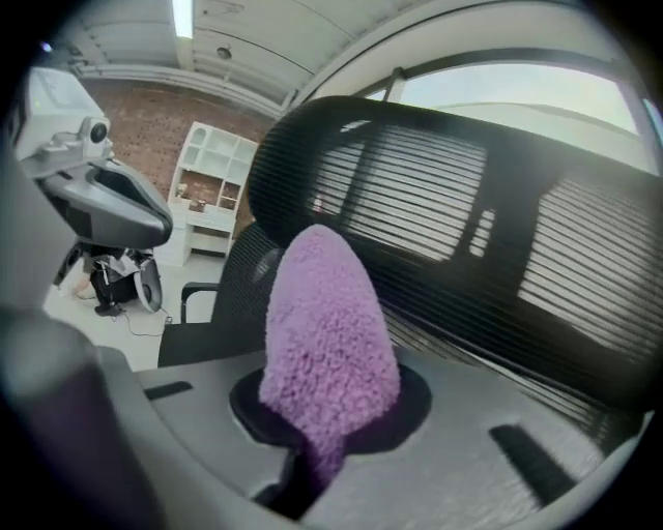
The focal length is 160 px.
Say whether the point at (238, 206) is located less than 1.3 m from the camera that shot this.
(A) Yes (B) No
B
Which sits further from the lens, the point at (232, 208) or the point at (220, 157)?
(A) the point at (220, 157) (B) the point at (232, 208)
B
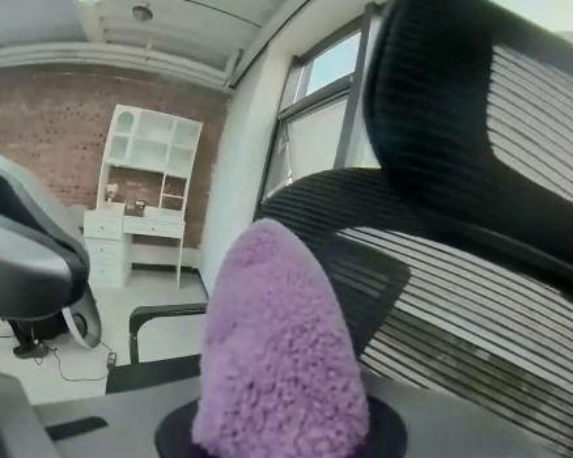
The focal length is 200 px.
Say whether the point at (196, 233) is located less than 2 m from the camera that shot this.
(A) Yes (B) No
B
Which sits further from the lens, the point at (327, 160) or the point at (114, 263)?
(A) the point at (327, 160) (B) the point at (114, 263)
B
